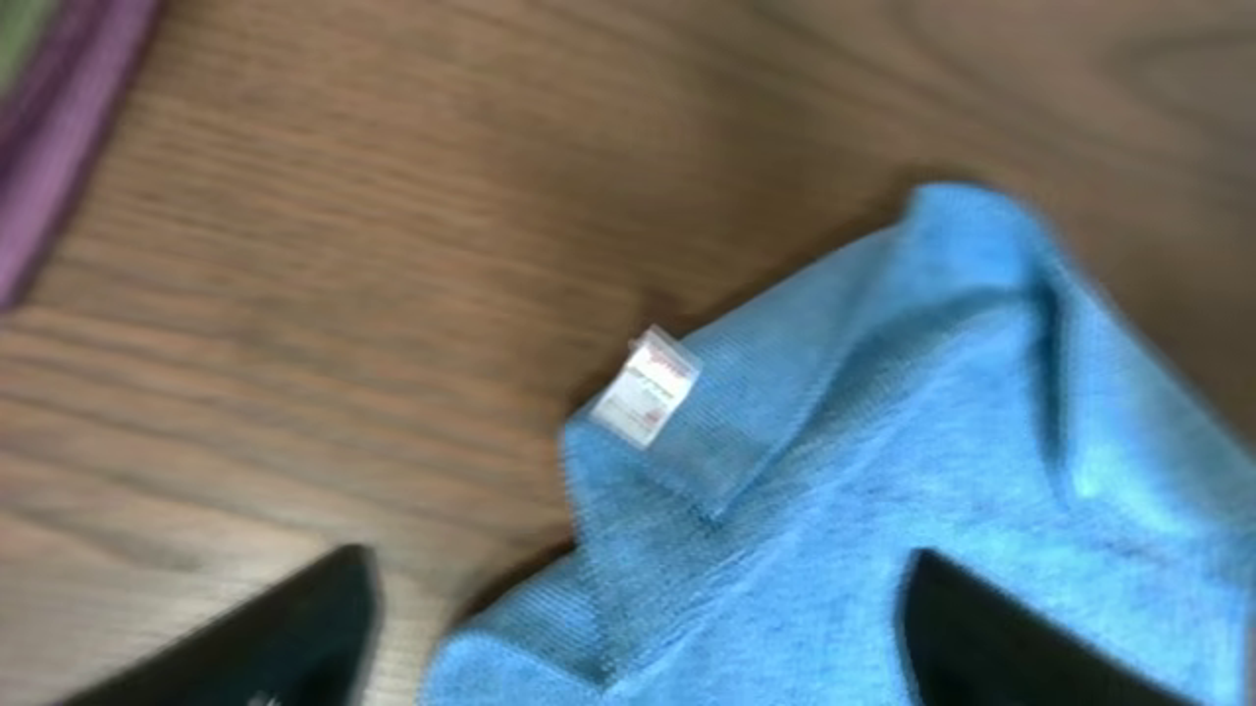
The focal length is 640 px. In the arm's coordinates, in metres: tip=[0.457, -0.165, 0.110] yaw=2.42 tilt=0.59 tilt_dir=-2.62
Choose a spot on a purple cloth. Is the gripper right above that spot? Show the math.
Purple cloth: at (46, 165)
Going straight down, the gripper lands at: (554, 491)
Error right in the picture: about -0.146 m
Error up in the picture: about 0.093 m
Picture right, in the arm's axes = (cos(yaw), sin(yaw)) = (cos(2.42), sin(2.42)) = (-0.751, 0.661)
Picture up, in the arm's axes = (-sin(yaw), cos(yaw)) = (-0.661, -0.751)
Move = error right * picture right + error up * picture up = -0.146 * (-0.751, 0.661) + 0.093 * (-0.661, -0.751) = (0.048, -0.166) m
New position = tip + move = (0.457, -0.165) + (0.048, -0.166) = (0.505, -0.331) m
Distance to move = sqrt(0.048^2 + (-0.166)^2) = 0.173 m
Lined up (within 0.02 m)? 0.173 >= 0.02, so no
